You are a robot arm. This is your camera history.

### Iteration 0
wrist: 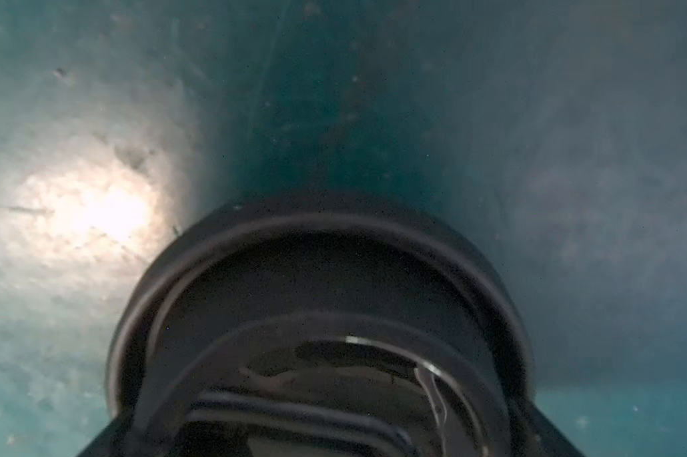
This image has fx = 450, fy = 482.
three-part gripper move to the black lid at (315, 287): 0.0 in right; 1.6 in up; 0.1 in back

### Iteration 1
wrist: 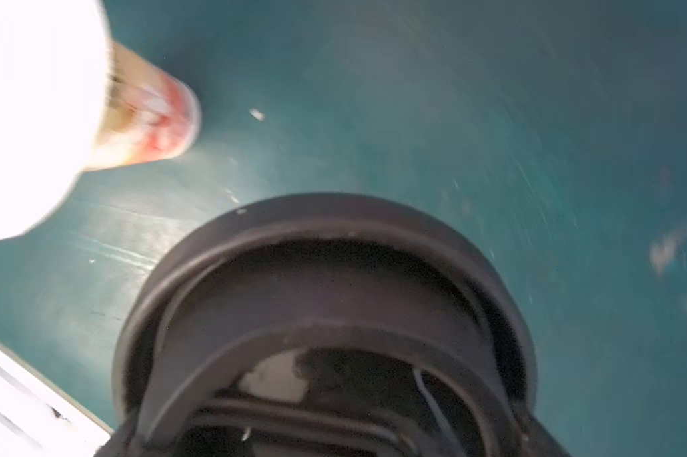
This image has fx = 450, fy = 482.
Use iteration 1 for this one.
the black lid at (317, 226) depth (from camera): 3.2 in
